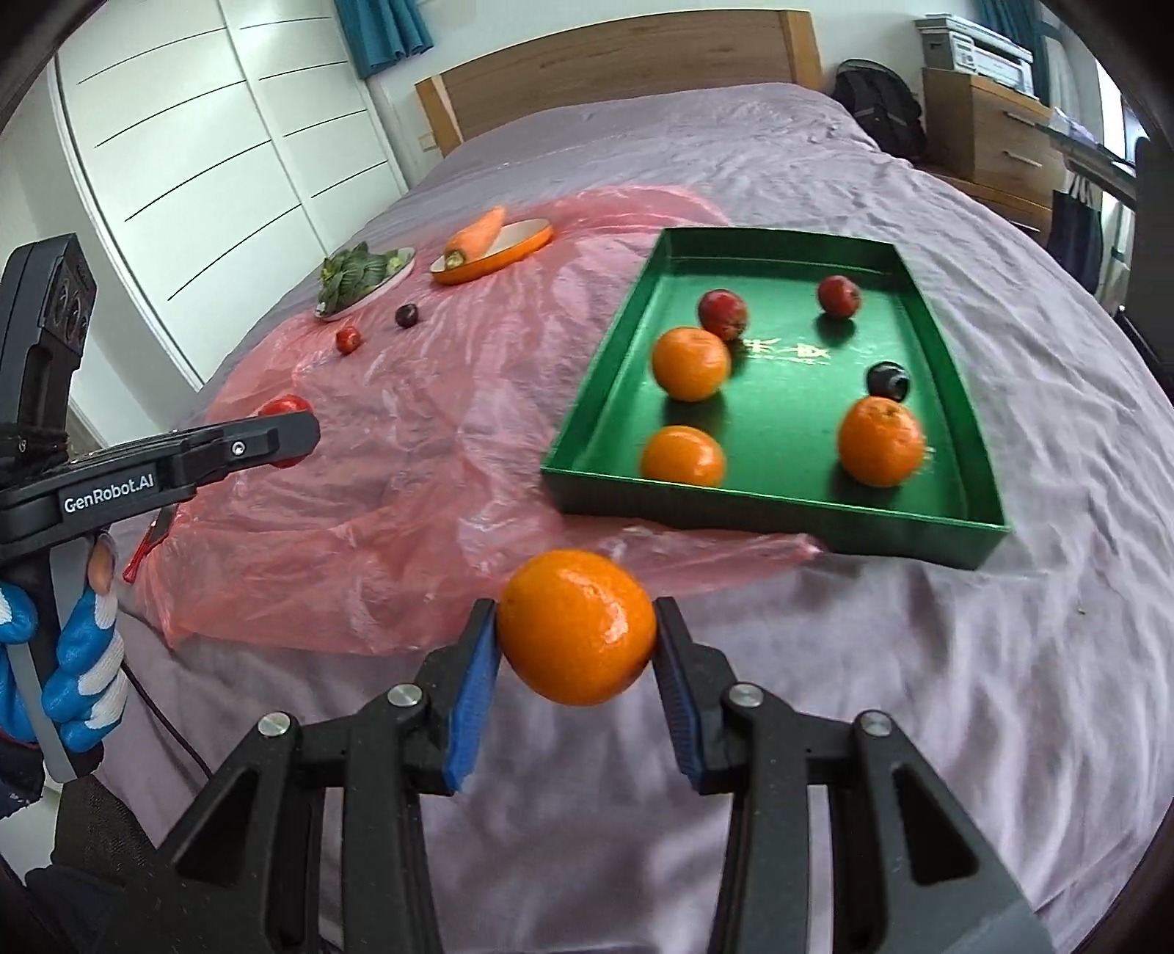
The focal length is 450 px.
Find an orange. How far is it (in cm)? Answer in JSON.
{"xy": [577, 624], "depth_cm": 9.8}
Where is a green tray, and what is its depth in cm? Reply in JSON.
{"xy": [800, 365], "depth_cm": 25.1}
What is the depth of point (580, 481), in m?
0.205
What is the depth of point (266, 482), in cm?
33.8
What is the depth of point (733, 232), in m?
0.338
